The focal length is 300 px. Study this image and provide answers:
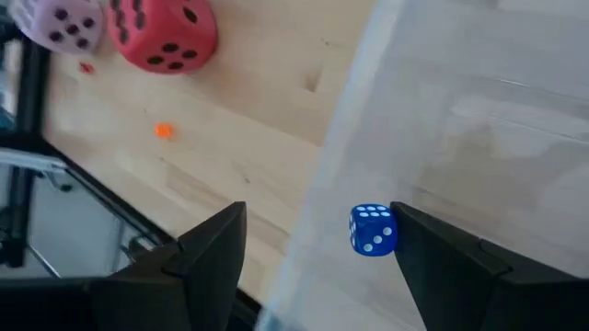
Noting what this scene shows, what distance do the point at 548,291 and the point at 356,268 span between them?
0.773 ft

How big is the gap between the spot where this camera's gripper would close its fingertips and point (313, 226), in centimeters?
18.7

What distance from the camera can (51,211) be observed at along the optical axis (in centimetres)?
56.3

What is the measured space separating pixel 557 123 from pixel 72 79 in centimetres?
64.6

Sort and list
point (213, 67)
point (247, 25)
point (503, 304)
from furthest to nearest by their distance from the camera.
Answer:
point (213, 67), point (247, 25), point (503, 304)

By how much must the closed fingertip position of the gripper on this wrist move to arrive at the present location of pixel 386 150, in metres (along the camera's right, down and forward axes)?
(0.068, -0.030, 0.143)

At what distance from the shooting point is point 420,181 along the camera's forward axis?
0.241 meters

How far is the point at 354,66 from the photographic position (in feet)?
0.862

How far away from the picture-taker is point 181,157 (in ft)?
1.244

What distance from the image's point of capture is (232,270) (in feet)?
0.294

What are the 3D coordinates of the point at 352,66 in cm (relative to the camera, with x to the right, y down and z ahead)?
(5.2, -8.6, 26.4)

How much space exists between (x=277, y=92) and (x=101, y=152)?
1.115 ft

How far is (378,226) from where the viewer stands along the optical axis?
101 mm

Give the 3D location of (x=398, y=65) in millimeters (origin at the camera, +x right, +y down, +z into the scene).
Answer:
(86, -81, 244)

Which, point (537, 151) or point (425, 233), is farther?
point (537, 151)

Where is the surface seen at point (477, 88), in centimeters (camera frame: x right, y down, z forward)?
(13.5, -5.6, 21.8)

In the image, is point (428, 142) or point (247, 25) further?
point (247, 25)

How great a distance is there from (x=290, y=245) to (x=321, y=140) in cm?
11.2

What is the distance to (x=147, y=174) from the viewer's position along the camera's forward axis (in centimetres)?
41.7

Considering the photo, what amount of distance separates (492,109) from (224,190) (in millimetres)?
270

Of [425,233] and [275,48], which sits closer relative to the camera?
[425,233]

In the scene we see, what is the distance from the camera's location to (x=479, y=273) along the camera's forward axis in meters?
0.063

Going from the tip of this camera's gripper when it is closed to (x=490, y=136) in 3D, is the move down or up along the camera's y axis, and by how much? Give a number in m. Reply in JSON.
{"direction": "up", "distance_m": 0.039}

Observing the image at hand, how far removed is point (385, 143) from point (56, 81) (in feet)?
1.949

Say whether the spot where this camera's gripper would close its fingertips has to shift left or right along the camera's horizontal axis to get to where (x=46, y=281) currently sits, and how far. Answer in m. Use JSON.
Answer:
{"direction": "left", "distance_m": 0.040}

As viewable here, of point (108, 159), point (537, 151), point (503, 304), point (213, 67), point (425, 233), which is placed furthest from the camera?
point (108, 159)

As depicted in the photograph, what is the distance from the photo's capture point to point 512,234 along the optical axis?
212mm
